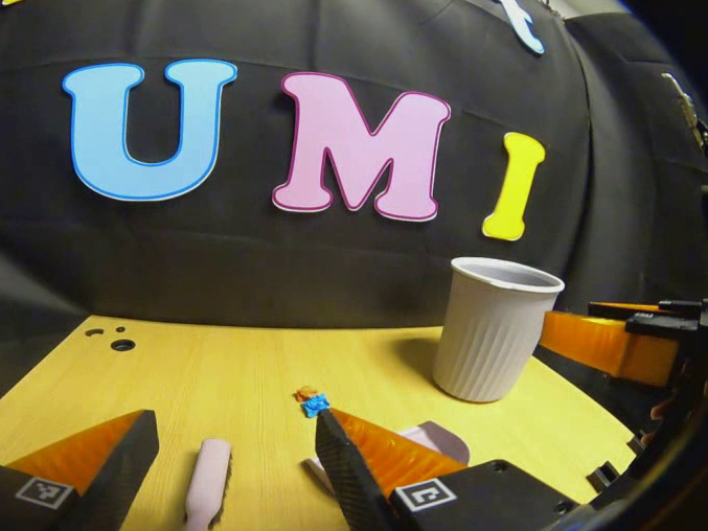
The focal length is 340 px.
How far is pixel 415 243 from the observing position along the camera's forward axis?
0.72 metres

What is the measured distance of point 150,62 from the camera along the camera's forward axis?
0.42m

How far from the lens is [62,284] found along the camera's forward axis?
515 mm

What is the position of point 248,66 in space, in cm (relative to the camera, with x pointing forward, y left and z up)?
(48.9, 15.5, 41.5)

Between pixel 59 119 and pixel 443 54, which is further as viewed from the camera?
pixel 443 54

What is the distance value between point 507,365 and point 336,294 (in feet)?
1.31

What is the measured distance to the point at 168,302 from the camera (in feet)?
2.04

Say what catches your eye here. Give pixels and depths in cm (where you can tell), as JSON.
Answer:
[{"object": "pale dustpan", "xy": [437, 443]}, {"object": "wooden desktop", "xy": [212, 384], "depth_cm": 49.7}, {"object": "garbage bin", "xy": [493, 329], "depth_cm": 49.8}, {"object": "small pink broom", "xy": [202, 509], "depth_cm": 21.2}]

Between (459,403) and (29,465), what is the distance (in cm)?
61.2

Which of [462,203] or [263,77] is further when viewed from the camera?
[462,203]

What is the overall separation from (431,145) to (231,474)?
28.03 inches

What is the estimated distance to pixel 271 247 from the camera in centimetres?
64.0

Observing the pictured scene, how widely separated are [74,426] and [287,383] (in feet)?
1.19

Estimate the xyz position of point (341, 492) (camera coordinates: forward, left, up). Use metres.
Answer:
(0.110, -0.006, -0.105)

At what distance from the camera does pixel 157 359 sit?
526mm

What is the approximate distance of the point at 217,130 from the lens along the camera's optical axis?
507 mm

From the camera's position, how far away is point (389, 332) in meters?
0.81

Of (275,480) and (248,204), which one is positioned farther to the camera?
(248,204)
